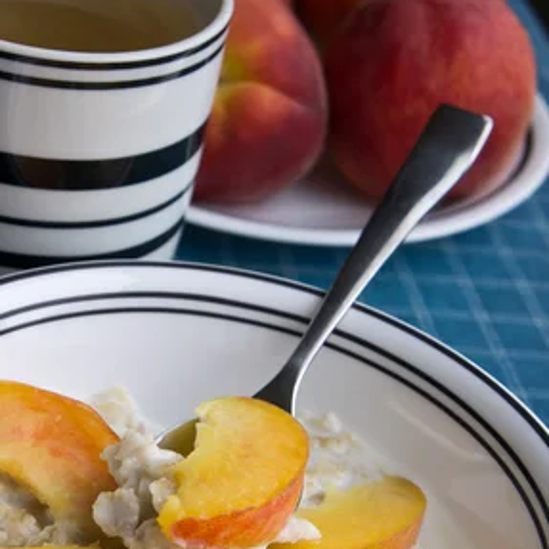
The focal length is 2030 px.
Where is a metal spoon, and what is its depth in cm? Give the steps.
Location: (375, 245)
Edge pixels: (188, 452), (479, 115)
Size in the image = √((479 − 188)² + (452 − 115)²) = 445 px
True size ≈ 10.9 cm
Depth = focal length × true size / size in the image = 2030 × 10.9 / 445 = 49.7 cm
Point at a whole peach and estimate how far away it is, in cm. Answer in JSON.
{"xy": [263, 104], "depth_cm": 53.7}
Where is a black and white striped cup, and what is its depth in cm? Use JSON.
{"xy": [29, 106], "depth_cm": 44.7}
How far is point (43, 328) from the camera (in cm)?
46.1
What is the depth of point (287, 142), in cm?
54.2
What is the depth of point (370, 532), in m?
0.435
